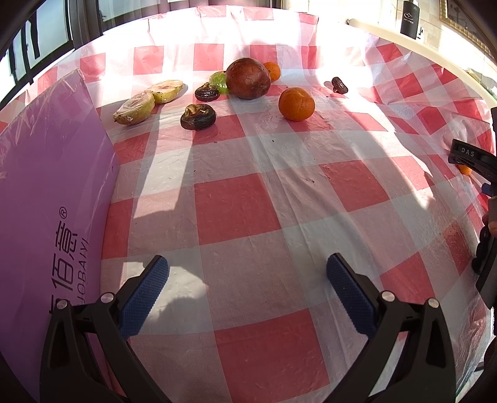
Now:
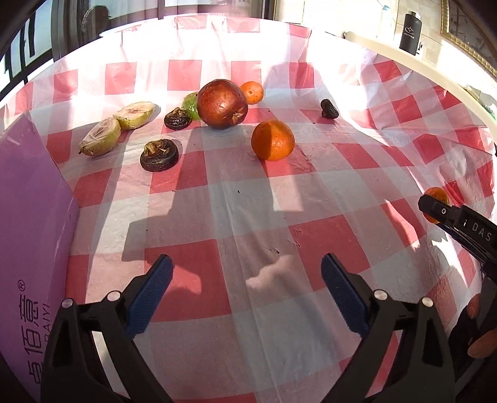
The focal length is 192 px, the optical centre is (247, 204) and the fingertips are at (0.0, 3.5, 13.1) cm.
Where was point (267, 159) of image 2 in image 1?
[293, 119]
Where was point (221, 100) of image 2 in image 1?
[249, 73]
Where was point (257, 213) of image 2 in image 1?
[292, 155]
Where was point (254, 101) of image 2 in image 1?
[273, 79]
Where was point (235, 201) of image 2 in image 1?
[272, 147]
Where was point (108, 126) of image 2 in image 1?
[143, 98]
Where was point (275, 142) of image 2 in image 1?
[300, 103]
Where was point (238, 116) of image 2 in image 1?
[263, 87]
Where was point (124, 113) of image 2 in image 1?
[155, 89]
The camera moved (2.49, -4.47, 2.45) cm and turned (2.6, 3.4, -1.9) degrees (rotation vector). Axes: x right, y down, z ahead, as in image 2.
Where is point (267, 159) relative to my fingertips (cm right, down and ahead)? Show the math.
Same point in image 1: (293, 119)
Lens distortion: too large to triangulate
Depth by eye ≈ 18.8 cm
Right of the camera = (x - centre x) * depth / focal length = (267 - 247) * 18.8 / 192 = 2.0 cm
Down from the camera = (y - centre y) * depth / focal length = (159 - 204) * 18.8 / 192 = -4.4 cm
From the fingertips = (right, down, depth) - fingertips = (2.0, -4.4, 18.8) - (0.0, 3.5, 13.1) = (2.0, -7.9, 5.7) cm
Would the fingertips close on that exact spot? no
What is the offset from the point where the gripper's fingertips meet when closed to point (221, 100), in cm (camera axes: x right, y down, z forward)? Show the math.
Same point in image 1: (249, 73)
Lens distortion: too large to triangulate
Depth by eye ≈ 19.6 cm
Right of the camera ≈ -3.0 cm
Down from the camera ≈ -11.9 cm
From the fingertips = (right, down, depth) - fingertips = (-3.0, -11.9, 19.6) - (0.0, 3.5, 13.1) = (-3.0, -15.4, 6.5) cm
Would the fingertips close on that exact spot? no
